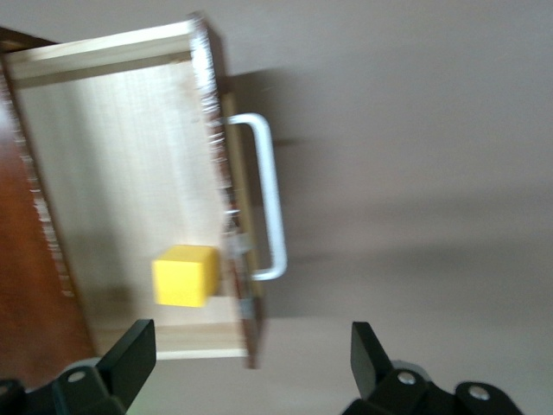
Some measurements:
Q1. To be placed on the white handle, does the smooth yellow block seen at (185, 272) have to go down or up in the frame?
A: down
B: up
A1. B

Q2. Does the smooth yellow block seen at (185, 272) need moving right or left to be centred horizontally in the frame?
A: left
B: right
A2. B

